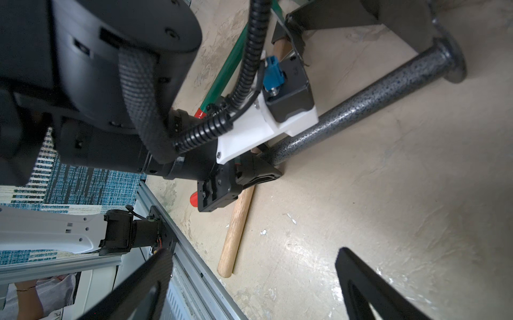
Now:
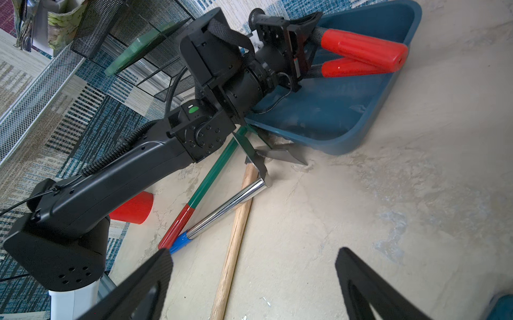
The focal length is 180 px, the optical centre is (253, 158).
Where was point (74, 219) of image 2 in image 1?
moved
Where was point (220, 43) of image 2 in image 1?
moved
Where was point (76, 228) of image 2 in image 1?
moved
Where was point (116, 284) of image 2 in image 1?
[151, 190]
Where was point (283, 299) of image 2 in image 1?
[314, 218]
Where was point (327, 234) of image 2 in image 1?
[401, 135]
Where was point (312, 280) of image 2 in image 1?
[362, 200]
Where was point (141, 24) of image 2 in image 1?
out of view
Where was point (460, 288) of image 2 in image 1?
out of view
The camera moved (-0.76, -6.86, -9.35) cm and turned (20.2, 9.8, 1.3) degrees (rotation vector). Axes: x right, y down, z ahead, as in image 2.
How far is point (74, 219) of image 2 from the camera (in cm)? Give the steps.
Match in image 1: it moved, so can't triangulate
Depth ≈ 19.8 cm
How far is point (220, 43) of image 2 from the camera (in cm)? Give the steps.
Match in image 1: it moved, so can't triangulate
Depth ≈ 21.4 cm
